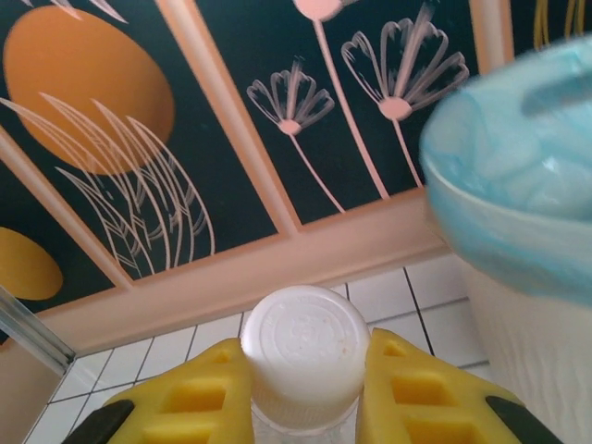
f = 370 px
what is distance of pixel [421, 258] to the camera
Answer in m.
0.606 m
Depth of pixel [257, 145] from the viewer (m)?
0.541 m
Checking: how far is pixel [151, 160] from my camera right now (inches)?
22.0 in
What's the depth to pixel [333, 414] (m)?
0.081 m
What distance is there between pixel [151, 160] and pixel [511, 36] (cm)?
52.2 cm
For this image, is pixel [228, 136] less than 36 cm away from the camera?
nope
